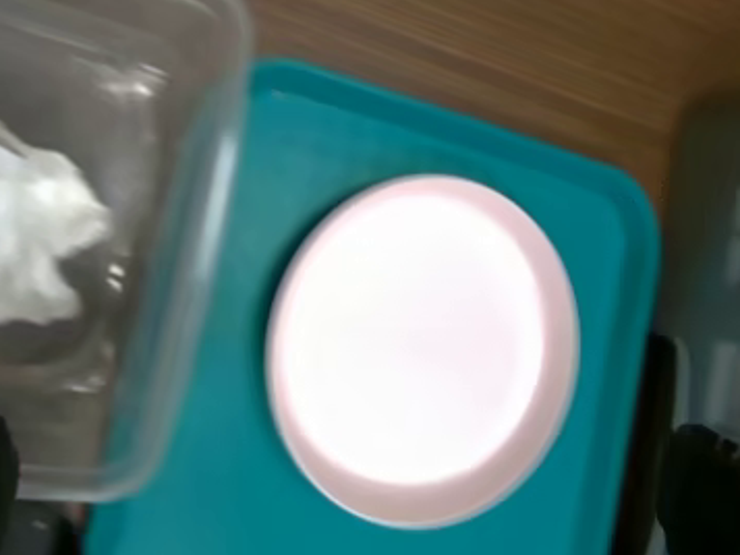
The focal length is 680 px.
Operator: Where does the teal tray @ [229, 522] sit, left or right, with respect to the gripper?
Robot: Easy: left.
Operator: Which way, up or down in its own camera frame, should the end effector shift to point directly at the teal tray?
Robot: Shift down.
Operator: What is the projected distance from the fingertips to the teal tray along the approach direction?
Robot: Roughly 16cm ahead of the tips.
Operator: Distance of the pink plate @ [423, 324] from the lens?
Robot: About 38cm.
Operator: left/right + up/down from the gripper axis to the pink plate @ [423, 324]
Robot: Go 5cm right and 15cm down.
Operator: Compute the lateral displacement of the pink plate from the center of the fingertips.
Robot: I'd say 5cm right.
